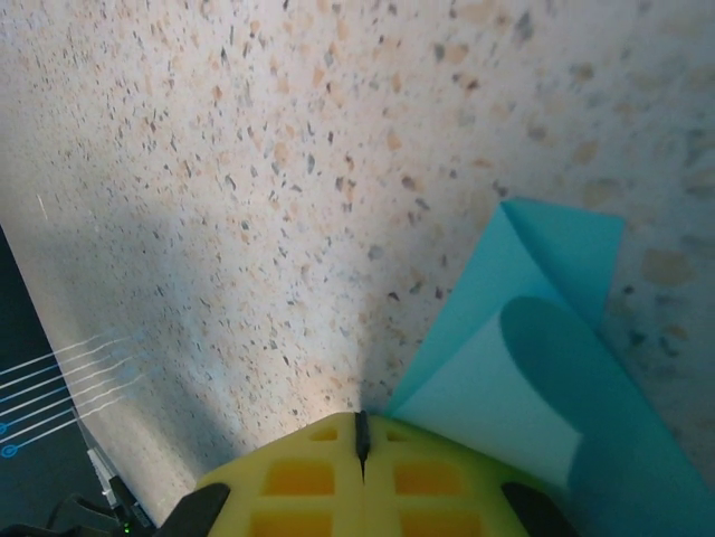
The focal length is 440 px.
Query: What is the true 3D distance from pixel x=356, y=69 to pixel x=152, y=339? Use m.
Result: about 0.175 meters
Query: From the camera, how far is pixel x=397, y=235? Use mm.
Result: about 71 millimeters
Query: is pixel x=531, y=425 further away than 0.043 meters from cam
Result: yep
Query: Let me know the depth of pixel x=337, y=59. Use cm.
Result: about 6.8 centimeters
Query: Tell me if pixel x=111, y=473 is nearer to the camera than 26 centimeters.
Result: nope
